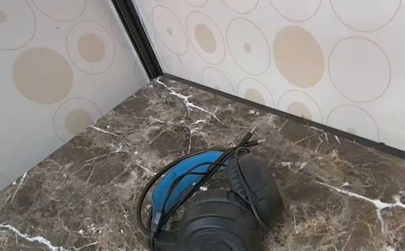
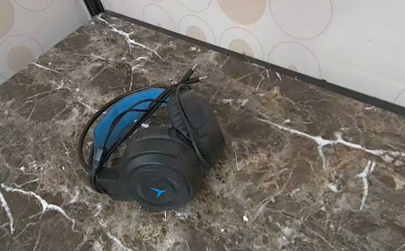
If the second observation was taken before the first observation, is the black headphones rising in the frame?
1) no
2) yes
1)
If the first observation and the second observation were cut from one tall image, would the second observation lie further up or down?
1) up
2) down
2)
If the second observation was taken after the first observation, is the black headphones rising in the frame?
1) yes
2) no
1)
